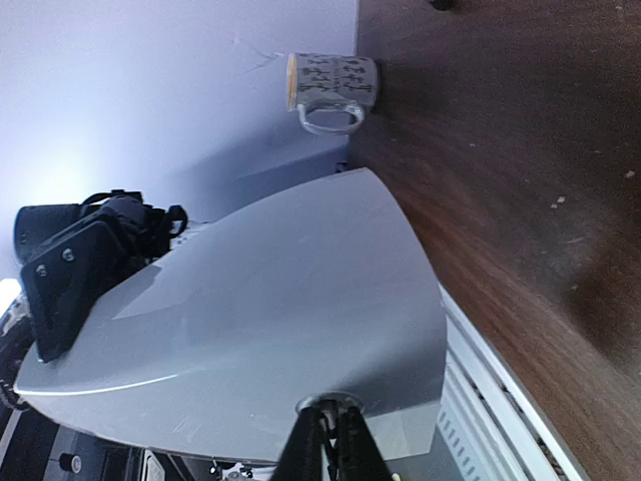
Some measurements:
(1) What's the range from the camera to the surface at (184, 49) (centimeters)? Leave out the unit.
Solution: 52.7
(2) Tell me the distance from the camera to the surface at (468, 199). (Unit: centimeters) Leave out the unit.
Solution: 26.4
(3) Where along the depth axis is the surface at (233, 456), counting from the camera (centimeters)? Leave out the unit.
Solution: 11.2
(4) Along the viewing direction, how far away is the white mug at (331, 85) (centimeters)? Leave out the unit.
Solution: 41.7
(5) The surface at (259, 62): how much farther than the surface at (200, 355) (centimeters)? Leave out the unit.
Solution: 48.2
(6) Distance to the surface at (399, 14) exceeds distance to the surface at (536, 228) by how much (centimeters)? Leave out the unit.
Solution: 16.0
